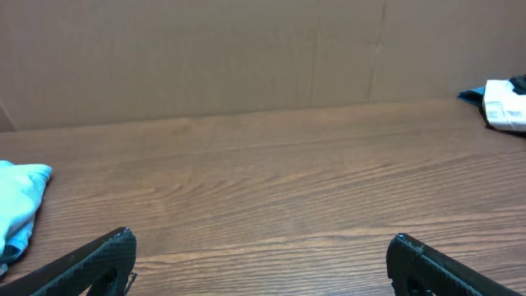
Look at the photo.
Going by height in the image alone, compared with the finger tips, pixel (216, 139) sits higher.
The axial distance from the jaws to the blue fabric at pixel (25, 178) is 23.3 centimetres.
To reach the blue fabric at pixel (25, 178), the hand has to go left.
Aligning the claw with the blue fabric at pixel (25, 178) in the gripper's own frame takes 32.4 centimetres left and 12.1 centimetres down.
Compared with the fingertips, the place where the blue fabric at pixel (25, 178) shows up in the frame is higher.
